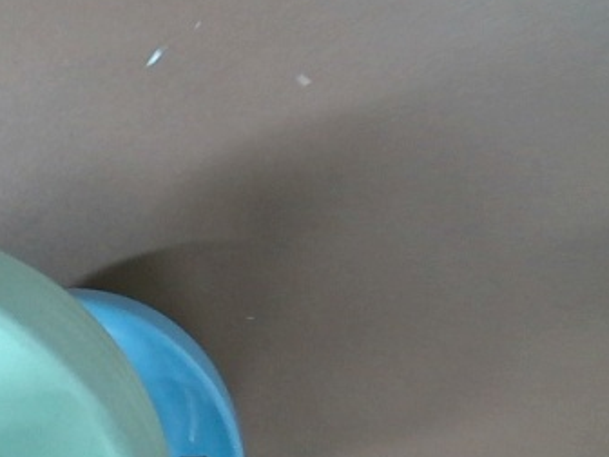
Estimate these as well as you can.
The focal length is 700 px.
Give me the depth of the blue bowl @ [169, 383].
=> 27.1 centimetres.
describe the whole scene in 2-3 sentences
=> Most of the frame is a plain brownish-grey surface with soft shadows and a few small light specks or marks. In the lower-left corner, a pale green rounded item partly covers a blue one with a curved rim, and both are cut off by the frame edge.
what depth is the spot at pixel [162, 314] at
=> 28.6 centimetres.
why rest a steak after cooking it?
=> So it keeps more of its juices
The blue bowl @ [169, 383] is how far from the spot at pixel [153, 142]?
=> 9.6 centimetres.
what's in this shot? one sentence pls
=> A pale green rounded object and a blue rounded one sit at the lower left of a mostly bare brownish-grey surface.
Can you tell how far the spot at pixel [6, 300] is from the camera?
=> 12.5 centimetres.
